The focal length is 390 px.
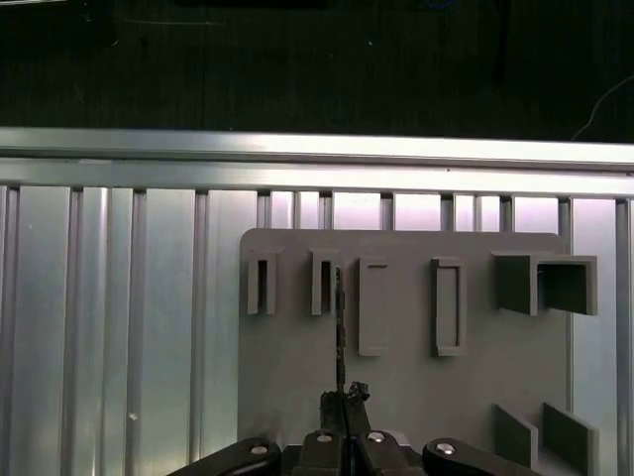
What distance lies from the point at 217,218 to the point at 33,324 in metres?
0.133

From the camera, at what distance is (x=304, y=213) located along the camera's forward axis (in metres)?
0.252

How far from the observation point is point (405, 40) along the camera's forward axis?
109.8 centimetres

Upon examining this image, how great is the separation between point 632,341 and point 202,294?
284 mm

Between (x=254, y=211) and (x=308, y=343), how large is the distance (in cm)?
8.9

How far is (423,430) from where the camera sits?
0.798 feet

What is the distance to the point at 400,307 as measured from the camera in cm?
24.5

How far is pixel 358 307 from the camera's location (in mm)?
243

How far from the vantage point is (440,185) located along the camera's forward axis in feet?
0.839

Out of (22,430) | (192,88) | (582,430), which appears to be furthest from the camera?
(192,88)

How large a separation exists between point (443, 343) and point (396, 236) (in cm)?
7.1

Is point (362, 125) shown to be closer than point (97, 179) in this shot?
No

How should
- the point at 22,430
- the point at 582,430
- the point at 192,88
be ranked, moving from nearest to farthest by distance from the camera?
the point at 582,430 < the point at 22,430 < the point at 192,88

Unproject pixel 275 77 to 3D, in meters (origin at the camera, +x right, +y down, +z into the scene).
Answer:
(-0.109, -0.455, 1.075)

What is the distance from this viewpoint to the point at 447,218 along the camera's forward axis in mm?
258

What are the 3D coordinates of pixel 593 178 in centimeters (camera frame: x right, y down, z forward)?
(18.7, -4.4, 26.0)

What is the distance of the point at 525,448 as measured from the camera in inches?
8.28

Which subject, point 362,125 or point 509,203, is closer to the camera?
point 509,203

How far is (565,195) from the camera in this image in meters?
0.259

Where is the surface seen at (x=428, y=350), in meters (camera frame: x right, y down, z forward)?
(0.071, 0.067, 0.245)

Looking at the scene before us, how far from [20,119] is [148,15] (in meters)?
0.451

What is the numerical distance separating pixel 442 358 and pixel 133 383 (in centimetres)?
19.5
